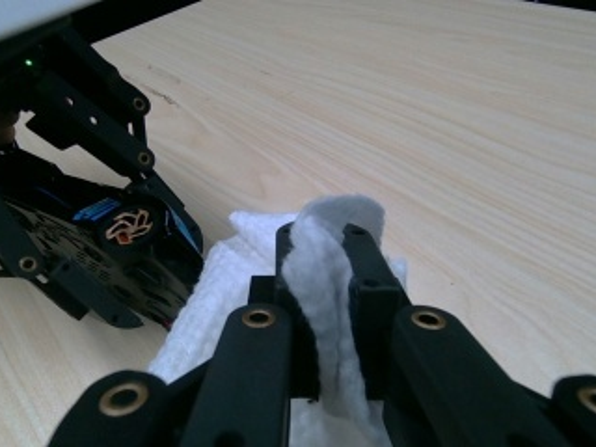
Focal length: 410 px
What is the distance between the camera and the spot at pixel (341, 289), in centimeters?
Maybe 8.0 centimeters.
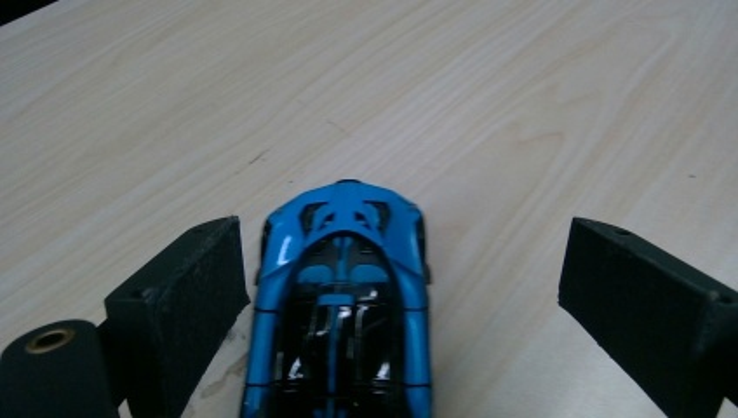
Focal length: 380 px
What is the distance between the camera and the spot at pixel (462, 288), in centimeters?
Maybe 16.2 centimeters.
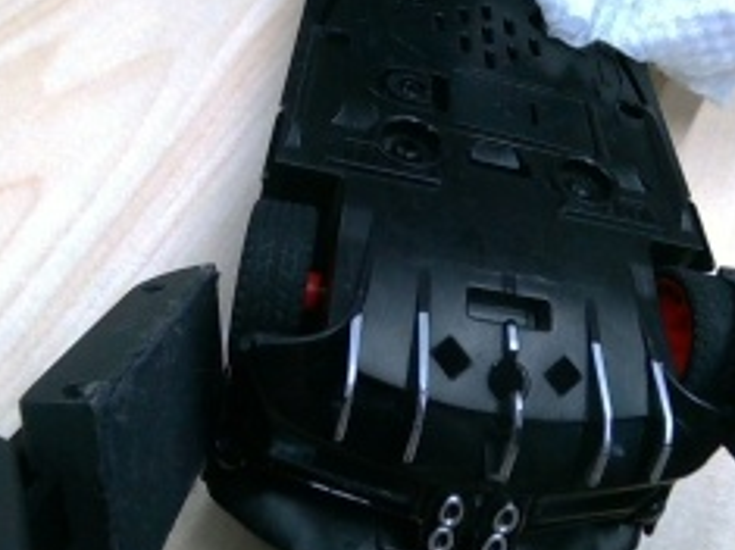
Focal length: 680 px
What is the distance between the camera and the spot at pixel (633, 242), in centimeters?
Maybe 8.4 centimeters.
